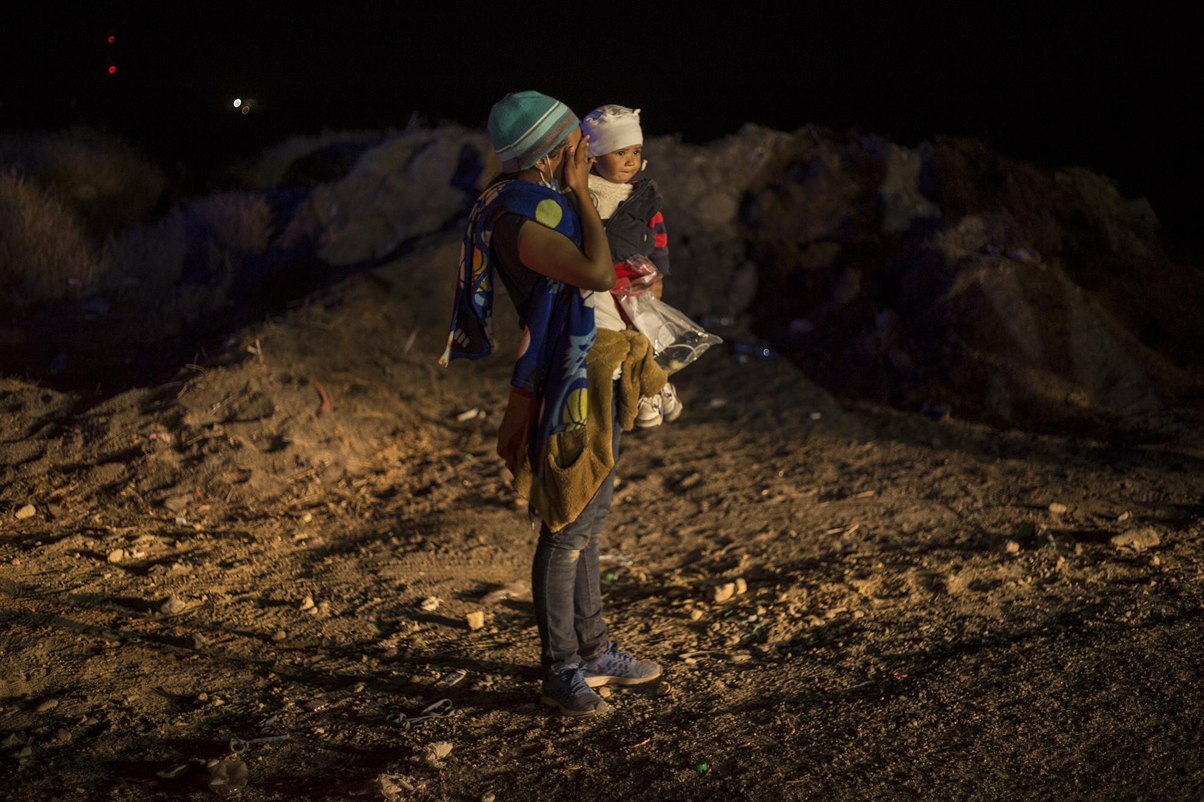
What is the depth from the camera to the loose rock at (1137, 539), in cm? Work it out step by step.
Edges: (1110, 543), (1159, 537)
True size parallel to the image plane ≈ 20.8 cm
Size in pixels = √((1159 − 1110)² + (543 − 537)²) = 49 px
Focal length ≈ 950 px
Depth = focal length × true size / size in pixels = 950 × 20.8 / 49 = 403.3 cm
